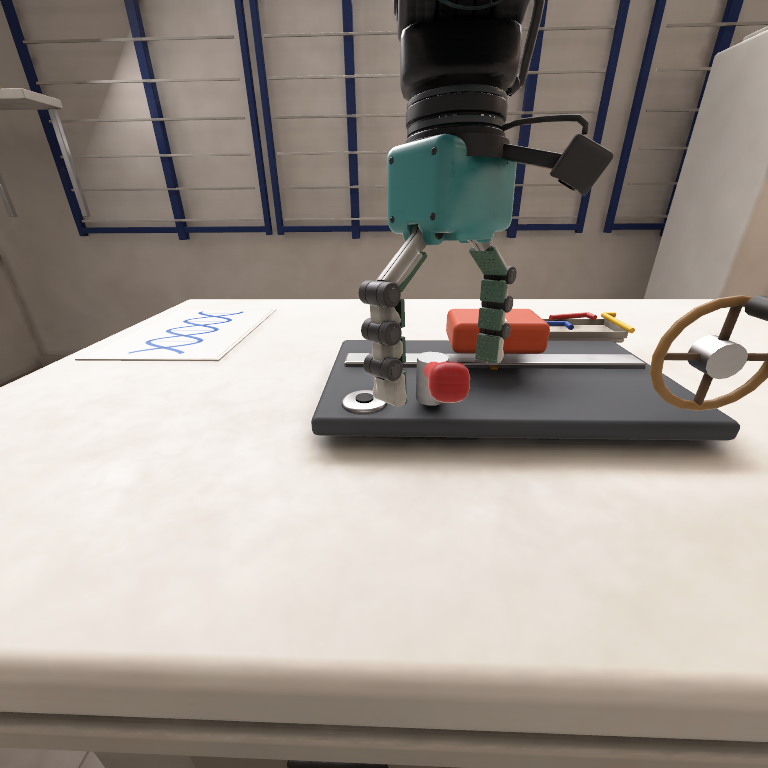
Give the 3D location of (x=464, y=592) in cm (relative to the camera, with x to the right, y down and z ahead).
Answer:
(5.9, 15.3, 27.6)

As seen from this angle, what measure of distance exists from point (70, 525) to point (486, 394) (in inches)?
17.68

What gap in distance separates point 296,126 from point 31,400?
2.254 m

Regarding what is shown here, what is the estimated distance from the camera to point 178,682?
232 millimetres

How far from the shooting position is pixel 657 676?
227 mm

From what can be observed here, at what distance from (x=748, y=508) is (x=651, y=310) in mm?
780

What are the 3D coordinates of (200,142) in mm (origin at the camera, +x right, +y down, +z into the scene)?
(-1102, -1450, 2256)

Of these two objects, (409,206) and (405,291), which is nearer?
(409,206)

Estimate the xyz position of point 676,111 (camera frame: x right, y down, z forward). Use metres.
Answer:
(1.585, -1.476, 2.035)

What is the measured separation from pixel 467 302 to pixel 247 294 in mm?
2024

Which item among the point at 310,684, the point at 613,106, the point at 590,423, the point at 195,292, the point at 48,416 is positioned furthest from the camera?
the point at 195,292

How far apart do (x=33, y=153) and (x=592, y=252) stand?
356.3 cm

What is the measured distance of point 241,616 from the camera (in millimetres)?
261

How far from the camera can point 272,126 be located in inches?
86.92

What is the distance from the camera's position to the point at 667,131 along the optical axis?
215.1cm

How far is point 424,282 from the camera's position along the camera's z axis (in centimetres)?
256.8

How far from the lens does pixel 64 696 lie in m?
0.241

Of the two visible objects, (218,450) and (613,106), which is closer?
(218,450)

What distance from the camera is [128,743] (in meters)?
0.255

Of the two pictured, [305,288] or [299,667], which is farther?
[305,288]

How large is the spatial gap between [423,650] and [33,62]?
3.382 m

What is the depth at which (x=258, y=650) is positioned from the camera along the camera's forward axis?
0.241m

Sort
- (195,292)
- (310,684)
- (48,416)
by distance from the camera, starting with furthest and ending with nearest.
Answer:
(195,292) > (48,416) > (310,684)
